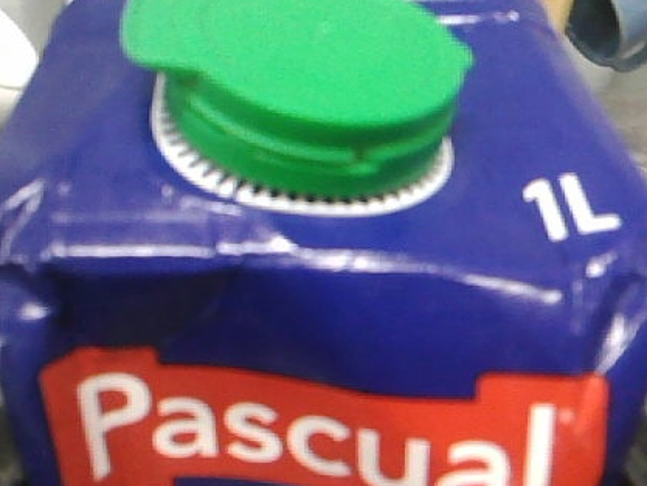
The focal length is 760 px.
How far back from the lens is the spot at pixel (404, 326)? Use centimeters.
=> 6.0
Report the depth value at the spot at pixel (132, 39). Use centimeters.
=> 6.5
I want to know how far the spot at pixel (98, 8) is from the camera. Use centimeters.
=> 8.6
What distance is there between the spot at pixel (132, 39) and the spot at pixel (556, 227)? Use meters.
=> 0.039
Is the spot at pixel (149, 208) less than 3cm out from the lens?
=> No
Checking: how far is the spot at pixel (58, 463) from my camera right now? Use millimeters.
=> 69
